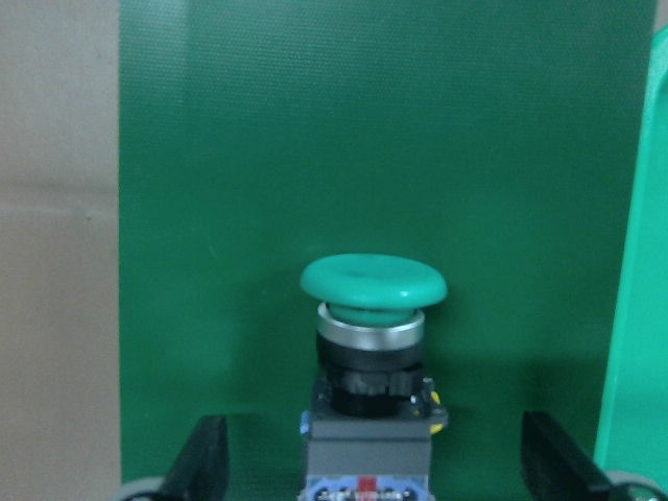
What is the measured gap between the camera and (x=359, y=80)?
0.434 feet

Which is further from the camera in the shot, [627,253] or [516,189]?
[627,253]

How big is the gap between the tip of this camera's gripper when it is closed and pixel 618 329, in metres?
0.106

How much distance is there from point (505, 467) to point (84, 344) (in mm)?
182

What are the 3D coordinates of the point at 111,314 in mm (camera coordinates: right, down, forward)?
(-102, 30, 215)

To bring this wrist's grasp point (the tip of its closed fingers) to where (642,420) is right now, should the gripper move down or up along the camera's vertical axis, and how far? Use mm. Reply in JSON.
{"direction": "down", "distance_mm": 20}

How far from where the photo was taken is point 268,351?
0.143 metres

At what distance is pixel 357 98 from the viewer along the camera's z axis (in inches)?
5.23

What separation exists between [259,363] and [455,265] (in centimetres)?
6.5

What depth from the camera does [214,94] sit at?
132mm

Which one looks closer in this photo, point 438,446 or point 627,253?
point 438,446

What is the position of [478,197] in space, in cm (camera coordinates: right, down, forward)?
(3.9, -1.4, 13.7)

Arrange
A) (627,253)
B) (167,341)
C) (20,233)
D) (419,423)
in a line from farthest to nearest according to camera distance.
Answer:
(20,233)
(627,253)
(167,341)
(419,423)

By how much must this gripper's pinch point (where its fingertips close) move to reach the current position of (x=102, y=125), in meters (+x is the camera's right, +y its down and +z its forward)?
(-0.111, -0.111, 0.044)

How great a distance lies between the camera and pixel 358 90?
13.2 cm

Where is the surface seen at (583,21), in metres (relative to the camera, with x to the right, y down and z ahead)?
(0.067, -0.062, 0.131)

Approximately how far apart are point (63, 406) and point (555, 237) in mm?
221

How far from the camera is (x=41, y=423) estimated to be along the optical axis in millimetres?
222

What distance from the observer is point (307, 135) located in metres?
0.134

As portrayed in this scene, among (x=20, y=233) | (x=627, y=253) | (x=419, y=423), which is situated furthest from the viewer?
(x=20, y=233)

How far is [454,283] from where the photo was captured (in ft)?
0.463

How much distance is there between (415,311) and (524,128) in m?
0.059

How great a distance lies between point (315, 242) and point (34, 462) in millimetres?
192

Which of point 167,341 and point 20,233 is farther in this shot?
point 20,233

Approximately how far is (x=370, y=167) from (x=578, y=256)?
66 mm

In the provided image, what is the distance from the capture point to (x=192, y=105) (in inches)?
5.20

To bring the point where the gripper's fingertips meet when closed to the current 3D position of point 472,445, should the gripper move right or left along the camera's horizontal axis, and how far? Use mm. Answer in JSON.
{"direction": "right", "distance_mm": 30}
